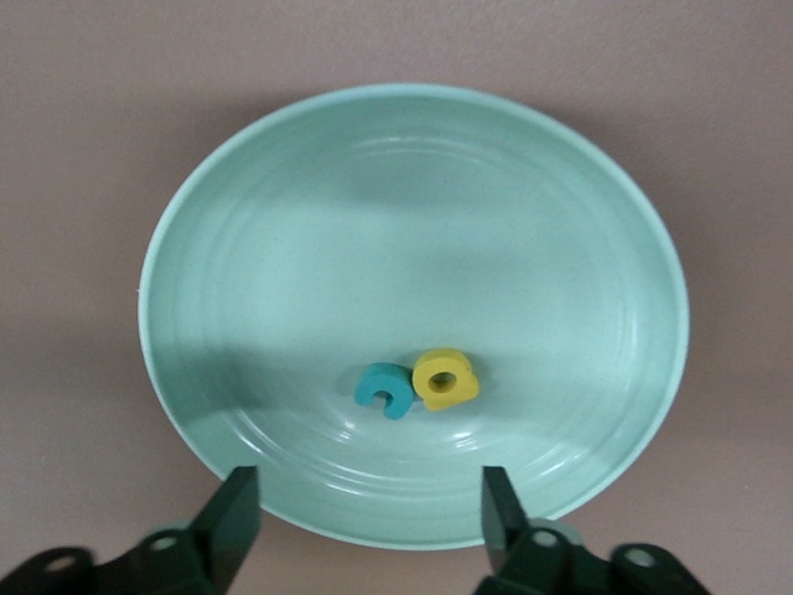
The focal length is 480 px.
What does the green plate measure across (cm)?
19.1
